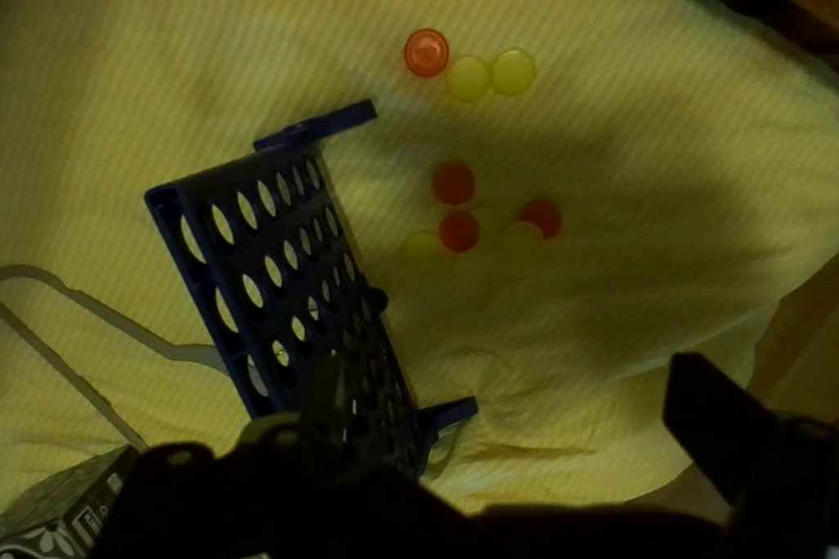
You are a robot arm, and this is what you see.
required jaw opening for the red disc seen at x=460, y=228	3.2 centimetres.
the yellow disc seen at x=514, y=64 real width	3.1 centimetres.
